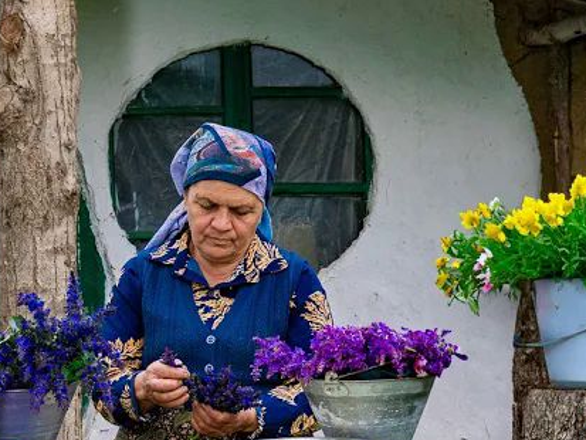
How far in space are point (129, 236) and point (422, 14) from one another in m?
1.56

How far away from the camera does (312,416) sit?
3802 millimetres

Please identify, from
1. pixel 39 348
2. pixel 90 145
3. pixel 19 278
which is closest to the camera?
pixel 39 348

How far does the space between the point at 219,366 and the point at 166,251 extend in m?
0.35

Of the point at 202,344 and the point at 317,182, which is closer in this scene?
the point at 202,344

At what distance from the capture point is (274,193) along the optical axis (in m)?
6.40

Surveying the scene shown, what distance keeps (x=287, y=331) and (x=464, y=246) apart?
67 centimetres

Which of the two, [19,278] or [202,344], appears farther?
[19,278]

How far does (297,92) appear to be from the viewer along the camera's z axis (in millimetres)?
6446

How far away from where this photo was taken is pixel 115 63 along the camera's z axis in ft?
20.7

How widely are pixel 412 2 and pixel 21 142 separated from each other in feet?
6.91

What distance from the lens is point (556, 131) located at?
6312mm

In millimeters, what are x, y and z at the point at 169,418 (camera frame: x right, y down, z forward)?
(-321, 516, 3880)

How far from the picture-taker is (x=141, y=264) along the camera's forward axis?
4042 millimetres

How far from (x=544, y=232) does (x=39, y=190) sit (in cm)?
176

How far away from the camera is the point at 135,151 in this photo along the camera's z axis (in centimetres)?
641

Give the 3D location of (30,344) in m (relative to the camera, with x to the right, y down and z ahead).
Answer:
(-0.58, 0.28, 3.29)

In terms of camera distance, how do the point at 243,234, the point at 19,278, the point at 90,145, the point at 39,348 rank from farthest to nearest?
the point at 90,145
the point at 19,278
the point at 243,234
the point at 39,348

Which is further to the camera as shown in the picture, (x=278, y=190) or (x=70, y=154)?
(x=278, y=190)

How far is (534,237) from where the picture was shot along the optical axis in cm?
416

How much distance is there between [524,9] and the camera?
628cm

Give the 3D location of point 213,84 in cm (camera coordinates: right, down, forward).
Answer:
(-34, -59, 644)

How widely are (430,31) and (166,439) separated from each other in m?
3.04
